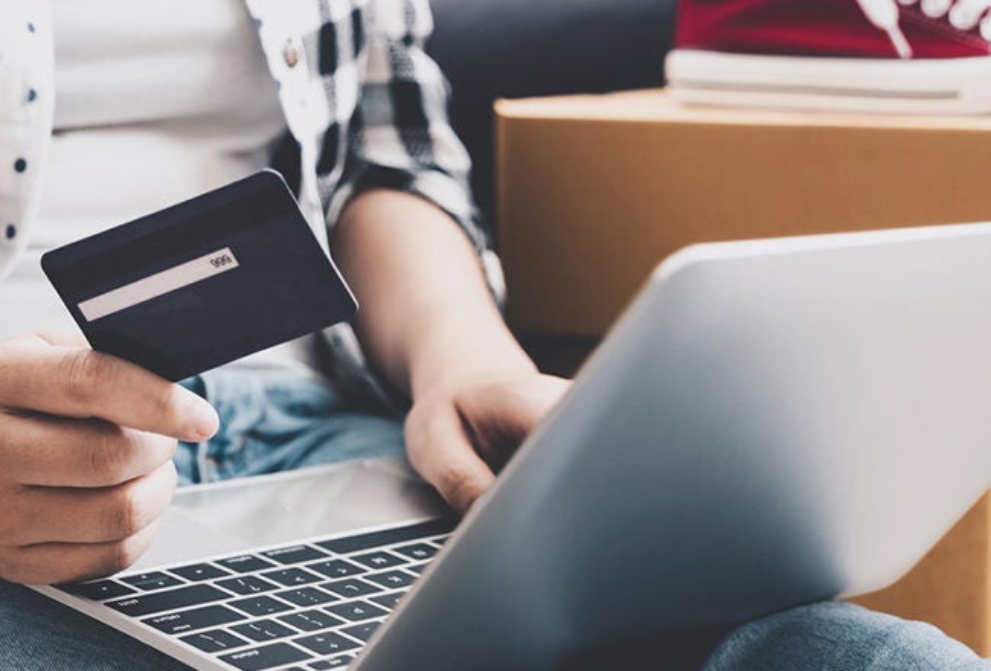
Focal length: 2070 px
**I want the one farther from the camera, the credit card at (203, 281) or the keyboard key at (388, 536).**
the keyboard key

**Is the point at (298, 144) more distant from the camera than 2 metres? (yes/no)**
no

